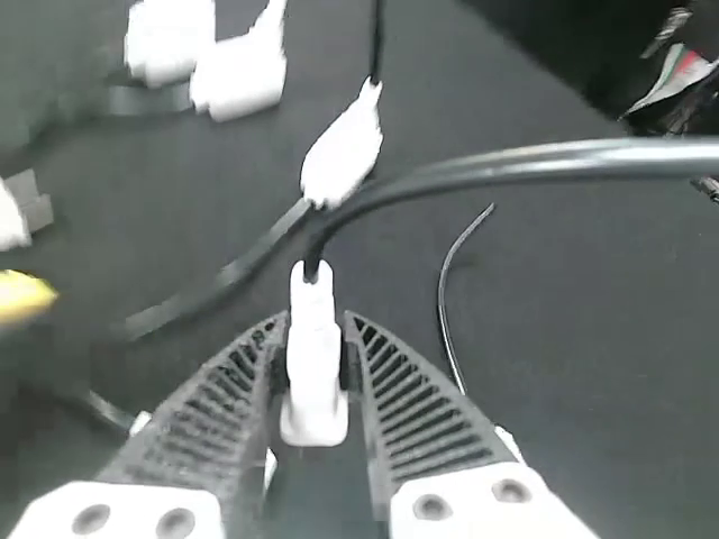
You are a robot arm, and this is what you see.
> which one closer to camera, the white plug at (314, 381) or the spot at (470, 483)? Answer in JSON.
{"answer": "spot at (470, 483)"}
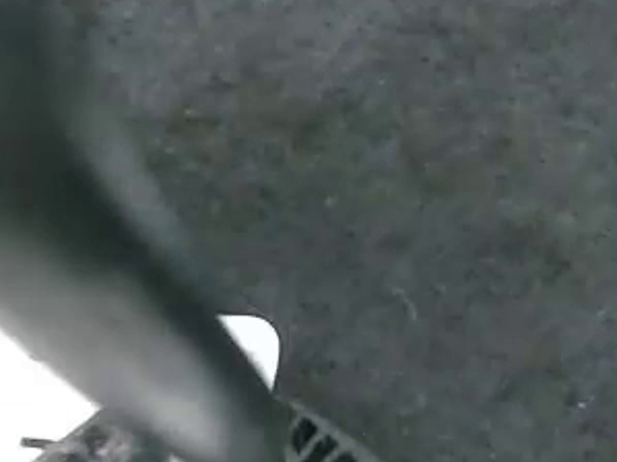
> which one closer to camera, the spot at (525, 128) or the spot at (250, 430)? Answer in JSON.
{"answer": "spot at (250, 430)"}
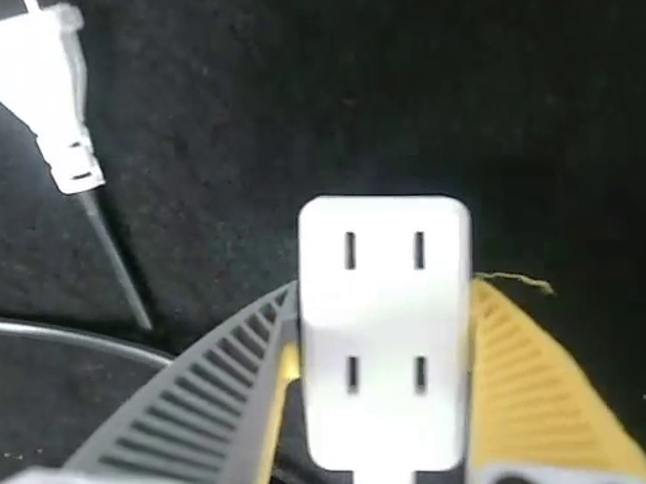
> which one closer to camera, the spot at (12, 347) or the spot at (1, 48)? Answer in JSON.
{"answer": "spot at (1, 48)"}
